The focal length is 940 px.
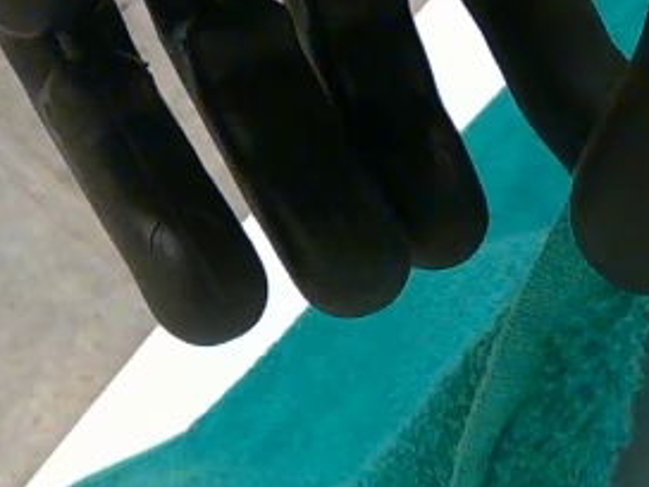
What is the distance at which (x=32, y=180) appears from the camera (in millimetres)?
693

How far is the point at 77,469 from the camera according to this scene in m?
0.619

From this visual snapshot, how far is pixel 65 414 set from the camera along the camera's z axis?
70.1 centimetres

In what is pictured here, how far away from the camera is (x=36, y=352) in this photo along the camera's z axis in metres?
0.693

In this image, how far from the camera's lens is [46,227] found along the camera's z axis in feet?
2.284

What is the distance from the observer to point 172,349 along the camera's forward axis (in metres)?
0.652
